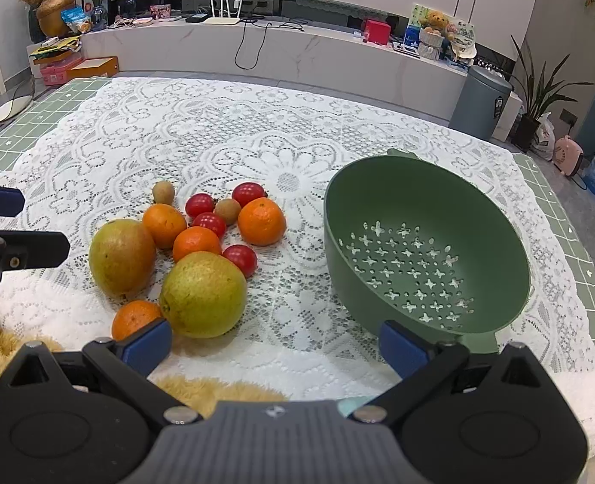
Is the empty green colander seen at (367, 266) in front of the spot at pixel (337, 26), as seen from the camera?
Yep
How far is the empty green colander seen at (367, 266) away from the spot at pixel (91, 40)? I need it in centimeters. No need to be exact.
Around 227 cm.
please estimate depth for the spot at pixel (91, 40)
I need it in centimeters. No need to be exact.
The spot at pixel (91, 40) sits about 147 cm away.
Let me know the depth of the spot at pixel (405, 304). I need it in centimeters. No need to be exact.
Depth: 29 cm.
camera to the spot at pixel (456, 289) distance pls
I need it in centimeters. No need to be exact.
31 cm, roughly.
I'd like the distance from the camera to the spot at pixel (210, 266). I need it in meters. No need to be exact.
Roughly 0.22 m.
